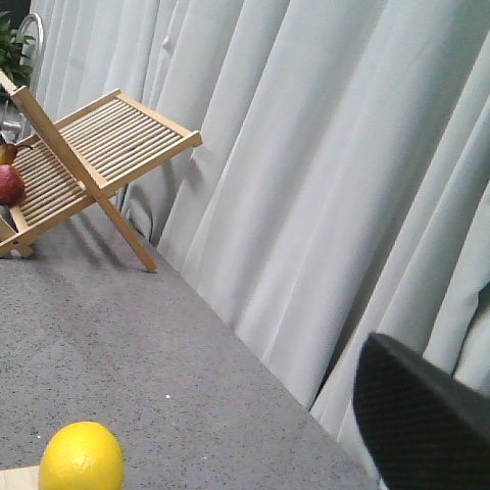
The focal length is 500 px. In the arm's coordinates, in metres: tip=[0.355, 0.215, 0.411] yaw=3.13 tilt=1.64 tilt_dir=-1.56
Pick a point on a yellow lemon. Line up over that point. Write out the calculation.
Yellow lemon: pixel (82, 456)
Where the gripper would land: below the picture
Gap right in the picture ≈ -0.011 m
Gap up in the picture ≈ 0.202 m
Picture right, in the arm's axes = (cos(yaw), sin(yaw)) = (cos(3.13), sin(3.13)) = (-1.000, 0.012)
Picture up, in the arm's axes = (-sin(yaw), cos(yaw)) = (-0.012, -1.000)
Move = gap right * picture right + gap up * picture up = -0.011 * (-1.000, 0.012) + 0.202 * (-0.012, -1.000) = (0.009, -0.202) m
Goal = tip + move = (0.355, 0.215) + (0.009, -0.202) = (0.364, 0.013) m
Distance to move = sqrt(0.009^2 + (-0.202)^2) = 0.202 m
Lined up before the move (within 0.02 m)? 0.202 >= 0.02, so no
